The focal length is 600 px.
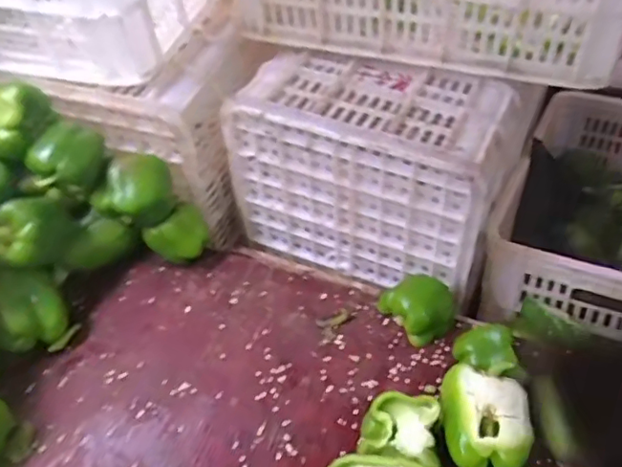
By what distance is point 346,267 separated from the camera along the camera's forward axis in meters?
0.860

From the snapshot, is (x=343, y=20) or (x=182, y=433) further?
(x=343, y=20)

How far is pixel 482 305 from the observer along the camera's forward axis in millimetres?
959

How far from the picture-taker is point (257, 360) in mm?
736

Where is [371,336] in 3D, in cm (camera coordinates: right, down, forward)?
(7.6, 13.0, 75.0)

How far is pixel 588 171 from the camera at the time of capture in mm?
1144

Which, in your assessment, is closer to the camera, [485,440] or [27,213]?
[485,440]

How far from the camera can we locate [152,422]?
0.688 metres

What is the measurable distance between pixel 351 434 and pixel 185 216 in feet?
1.160

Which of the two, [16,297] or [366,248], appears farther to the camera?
[366,248]

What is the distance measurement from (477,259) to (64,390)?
59.3 cm

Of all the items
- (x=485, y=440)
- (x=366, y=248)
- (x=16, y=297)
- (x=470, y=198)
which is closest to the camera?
(x=485, y=440)

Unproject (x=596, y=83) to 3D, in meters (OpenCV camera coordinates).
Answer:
(0.346, -0.181, 0.701)

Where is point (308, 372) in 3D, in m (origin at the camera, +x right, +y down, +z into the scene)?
(-0.003, 0.167, 0.718)

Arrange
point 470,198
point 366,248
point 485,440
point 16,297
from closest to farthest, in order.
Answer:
point 485,440, point 470,198, point 16,297, point 366,248

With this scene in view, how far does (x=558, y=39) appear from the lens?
26.18 inches

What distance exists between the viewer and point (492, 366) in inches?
25.98

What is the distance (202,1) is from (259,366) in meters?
0.537

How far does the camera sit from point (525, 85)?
709mm

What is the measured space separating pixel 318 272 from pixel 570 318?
355 mm

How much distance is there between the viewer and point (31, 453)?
0.667m

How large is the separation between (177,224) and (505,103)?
45.0cm

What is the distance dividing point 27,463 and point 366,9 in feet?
2.100
